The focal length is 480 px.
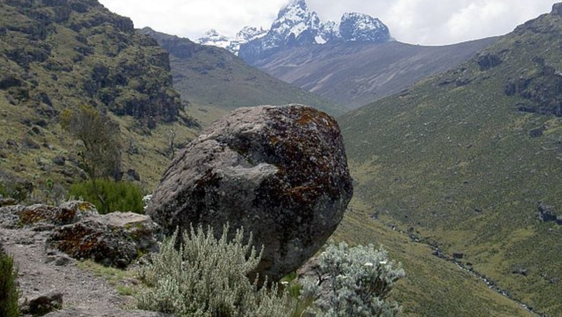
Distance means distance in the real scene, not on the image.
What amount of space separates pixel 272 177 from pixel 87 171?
1771 cm

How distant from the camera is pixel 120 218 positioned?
10.5m

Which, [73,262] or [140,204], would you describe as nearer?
[73,262]

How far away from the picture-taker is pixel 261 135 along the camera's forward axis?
11.0 m

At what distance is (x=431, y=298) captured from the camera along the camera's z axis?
71188 millimetres

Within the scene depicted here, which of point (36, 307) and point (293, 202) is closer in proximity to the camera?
point (36, 307)

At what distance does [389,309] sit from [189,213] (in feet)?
16.0

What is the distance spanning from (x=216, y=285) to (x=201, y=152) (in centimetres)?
468

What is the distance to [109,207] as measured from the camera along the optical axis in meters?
14.9

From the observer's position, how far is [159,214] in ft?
35.6

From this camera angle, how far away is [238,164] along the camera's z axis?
34.8 feet

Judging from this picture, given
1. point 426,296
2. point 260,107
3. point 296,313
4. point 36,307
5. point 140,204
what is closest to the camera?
point 36,307

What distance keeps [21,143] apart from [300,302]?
218 ft

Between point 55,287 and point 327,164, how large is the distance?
5950mm

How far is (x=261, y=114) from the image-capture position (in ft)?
38.0

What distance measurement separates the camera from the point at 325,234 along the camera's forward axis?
10.6 m

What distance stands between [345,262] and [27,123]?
7691 cm

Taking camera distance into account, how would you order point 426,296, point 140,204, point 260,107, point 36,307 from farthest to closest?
point 426,296 → point 140,204 → point 260,107 → point 36,307

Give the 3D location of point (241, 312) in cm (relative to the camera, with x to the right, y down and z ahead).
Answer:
(-57, 225, 708)

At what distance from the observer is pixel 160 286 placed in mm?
7066

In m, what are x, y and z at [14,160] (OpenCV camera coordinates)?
(-31.35, 0.22, 56.88)

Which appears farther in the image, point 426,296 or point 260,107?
point 426,296

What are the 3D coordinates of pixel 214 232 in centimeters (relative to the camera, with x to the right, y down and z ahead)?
(-141, 157, 1022)
